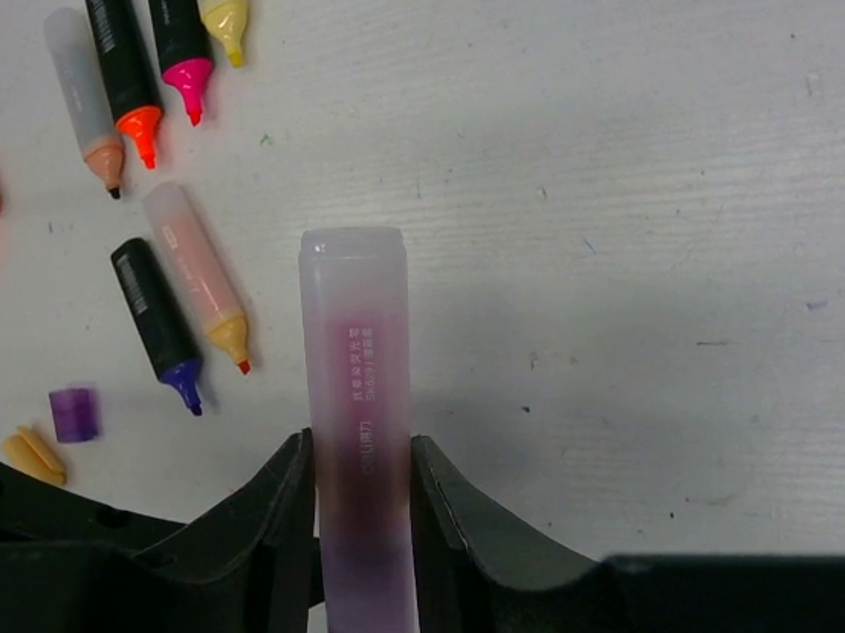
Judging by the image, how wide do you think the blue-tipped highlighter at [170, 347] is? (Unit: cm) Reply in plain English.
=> The width across the blue-tipped highlighter at [170, 347] works out to 2.4 cm.
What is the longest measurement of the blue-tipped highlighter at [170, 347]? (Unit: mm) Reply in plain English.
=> At full length, the blue-tipped highlighter at [170, 347] measures close to 97 mm.
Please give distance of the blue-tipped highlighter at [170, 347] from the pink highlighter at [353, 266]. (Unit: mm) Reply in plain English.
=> The actual distance between the blue-tipped highlighter at [170, 347] and the pink highlighter at [353, 266] is close to 203 mm.
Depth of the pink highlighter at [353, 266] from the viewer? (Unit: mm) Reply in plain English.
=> The distance between the lens and the pink highlighter at [353, 266] is 125 mm.
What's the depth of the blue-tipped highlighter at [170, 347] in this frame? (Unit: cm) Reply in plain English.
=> The distance between the lens and the blue-tipped highlighter at [170, 347] is 30.3 cm.
